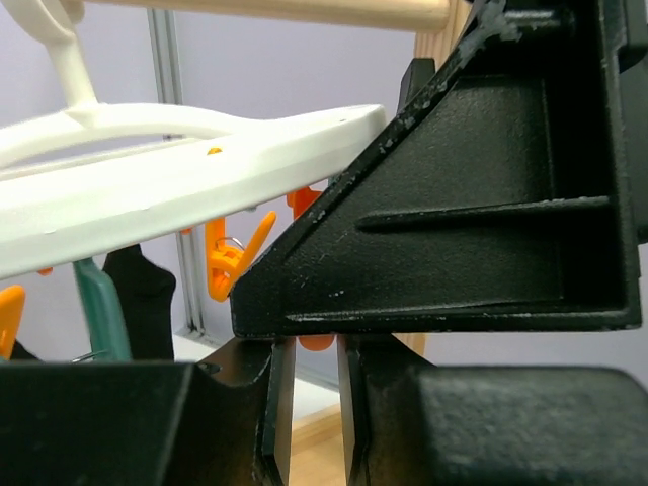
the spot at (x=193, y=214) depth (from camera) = 11 centimeters.
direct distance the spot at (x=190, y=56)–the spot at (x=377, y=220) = 72 centimeters.
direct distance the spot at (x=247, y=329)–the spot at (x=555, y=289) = 7 centimeters.
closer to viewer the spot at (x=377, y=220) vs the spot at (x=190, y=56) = The spot at (x=377, y=220).
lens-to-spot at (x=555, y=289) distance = 8 centimeters.
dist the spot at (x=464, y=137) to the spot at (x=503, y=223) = 2 centimeters.
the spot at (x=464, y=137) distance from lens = 8 centimeters.
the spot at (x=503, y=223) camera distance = 8 centimeters.
